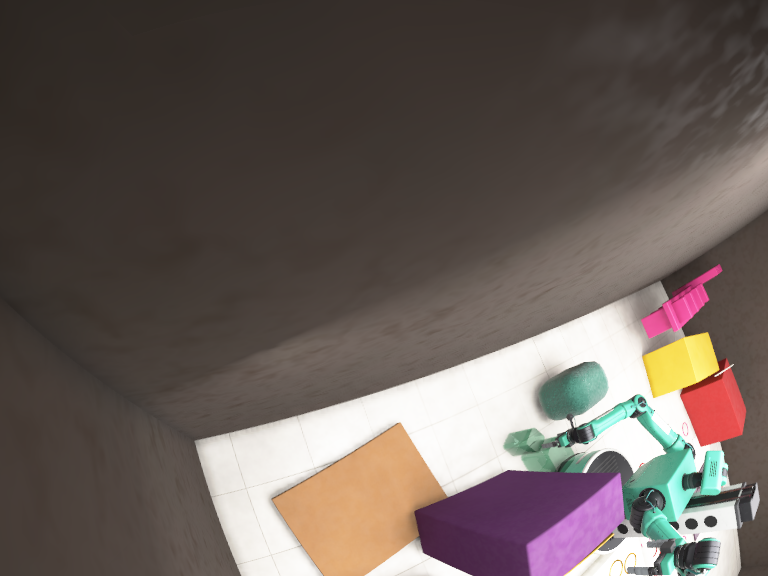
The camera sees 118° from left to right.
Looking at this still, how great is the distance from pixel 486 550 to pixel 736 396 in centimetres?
309.3

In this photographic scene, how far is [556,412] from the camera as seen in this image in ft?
5.619

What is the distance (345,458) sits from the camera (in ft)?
4.415

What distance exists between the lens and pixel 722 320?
8.495 feet

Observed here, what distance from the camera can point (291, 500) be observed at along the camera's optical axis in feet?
3.917

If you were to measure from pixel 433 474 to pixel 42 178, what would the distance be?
65.35 inches

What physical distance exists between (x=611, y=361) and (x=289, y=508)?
226.8 cm

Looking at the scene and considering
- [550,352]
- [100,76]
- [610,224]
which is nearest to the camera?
[100,76]

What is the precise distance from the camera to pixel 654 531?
90.0cm

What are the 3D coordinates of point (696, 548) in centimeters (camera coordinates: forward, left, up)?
(51.8, -76.6, -63.8)

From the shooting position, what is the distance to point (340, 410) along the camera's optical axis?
1.463 metres

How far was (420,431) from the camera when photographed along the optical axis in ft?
5.083

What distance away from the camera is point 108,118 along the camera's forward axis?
3.73 inches

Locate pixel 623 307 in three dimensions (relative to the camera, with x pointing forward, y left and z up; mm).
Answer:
(2632, -1972, -161)

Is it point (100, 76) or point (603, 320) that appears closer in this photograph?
point (100, 76)

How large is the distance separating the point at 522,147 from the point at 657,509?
61.28 inches

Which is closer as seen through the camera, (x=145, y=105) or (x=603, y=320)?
(x=145, y=105)

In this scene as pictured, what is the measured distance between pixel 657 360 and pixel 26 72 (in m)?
3.245

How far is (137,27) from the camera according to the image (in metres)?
0.073

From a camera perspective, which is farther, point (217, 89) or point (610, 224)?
point (610, 224)

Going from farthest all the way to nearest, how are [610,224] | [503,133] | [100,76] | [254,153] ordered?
[610,224]
[503,133]
[254,153]
[100,76]

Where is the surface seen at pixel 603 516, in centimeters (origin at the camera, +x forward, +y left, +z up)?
(96.2, -75.8, -79.0)

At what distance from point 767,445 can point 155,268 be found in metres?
4.679
